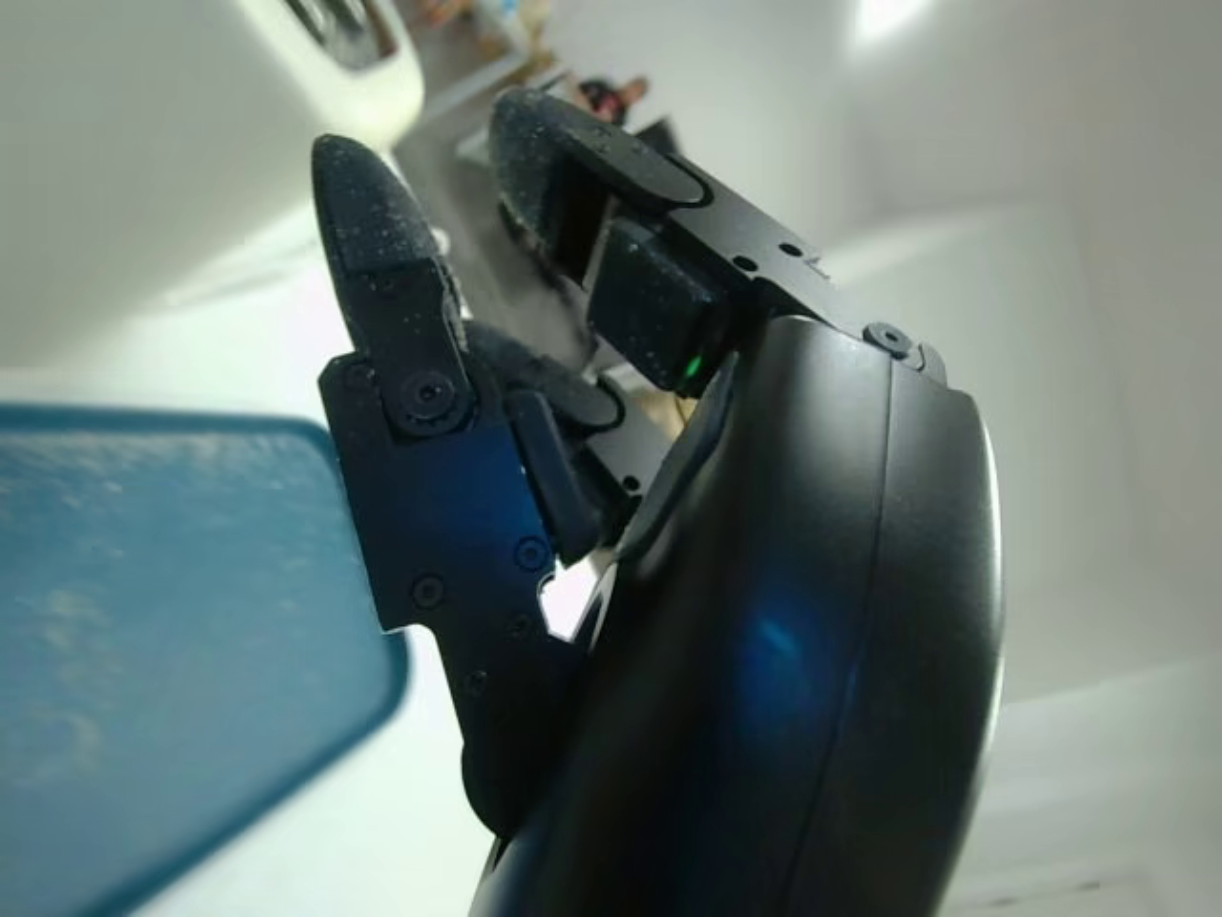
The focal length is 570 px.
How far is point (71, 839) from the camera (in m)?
0.163
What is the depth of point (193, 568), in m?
0.226
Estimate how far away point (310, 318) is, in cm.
34.3
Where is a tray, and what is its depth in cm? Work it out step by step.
Pixel: (153, 631)
Edges: (204, 417), (204, 853)
Apparent size = 853 - 417 = 436 px
True size ≈ 16.8 cm
Distance = focal length * true size / apparent size = 570 * 16.8 / 436 = 22.0 cm
